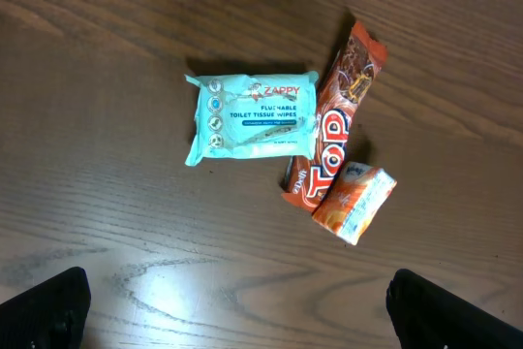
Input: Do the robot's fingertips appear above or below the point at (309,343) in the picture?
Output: Above
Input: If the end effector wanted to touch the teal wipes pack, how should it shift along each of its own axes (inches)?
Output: 0.7 inches right; 0.1 inches up; 7.9 inches forward
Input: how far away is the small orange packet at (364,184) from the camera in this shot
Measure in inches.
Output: Approx. 11.2 inches
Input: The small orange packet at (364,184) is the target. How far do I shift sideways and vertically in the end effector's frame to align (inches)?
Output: 4.6 inches right; 2.4 inches down
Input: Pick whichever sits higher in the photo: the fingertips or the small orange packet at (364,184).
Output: The small orange packet at (364,184)
